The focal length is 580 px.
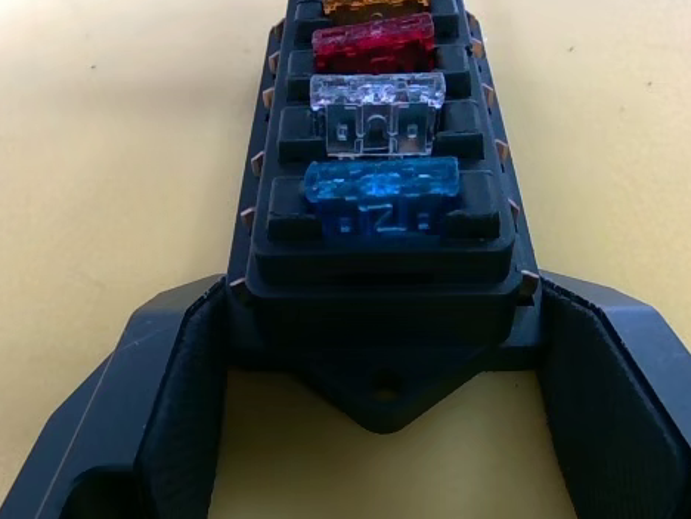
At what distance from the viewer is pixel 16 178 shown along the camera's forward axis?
0.13m

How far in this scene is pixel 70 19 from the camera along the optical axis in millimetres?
183

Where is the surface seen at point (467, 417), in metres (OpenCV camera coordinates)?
(0.019, 0.025, 0.094)

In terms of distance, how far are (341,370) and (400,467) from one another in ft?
0.06

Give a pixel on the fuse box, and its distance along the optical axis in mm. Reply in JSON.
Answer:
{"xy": [378, 173], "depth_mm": 83}

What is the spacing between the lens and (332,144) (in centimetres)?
9.6

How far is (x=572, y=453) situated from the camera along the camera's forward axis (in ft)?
0.25

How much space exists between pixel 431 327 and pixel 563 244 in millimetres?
45

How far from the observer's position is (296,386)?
95 mm

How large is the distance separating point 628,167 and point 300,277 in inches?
3.37

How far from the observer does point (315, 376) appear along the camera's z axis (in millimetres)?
86

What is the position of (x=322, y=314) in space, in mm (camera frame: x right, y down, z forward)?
(-3, 8, 82)

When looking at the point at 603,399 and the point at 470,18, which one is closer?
the point at 603,399

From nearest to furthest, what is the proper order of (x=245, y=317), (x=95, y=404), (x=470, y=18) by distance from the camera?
(x=95, y=404) < (x=245, y=317) < (x=470, y=18)

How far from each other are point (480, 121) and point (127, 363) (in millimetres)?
68

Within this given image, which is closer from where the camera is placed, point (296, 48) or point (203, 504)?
point (203, 504)

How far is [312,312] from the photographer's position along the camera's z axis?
3.25 inches

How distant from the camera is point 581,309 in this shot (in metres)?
0.08
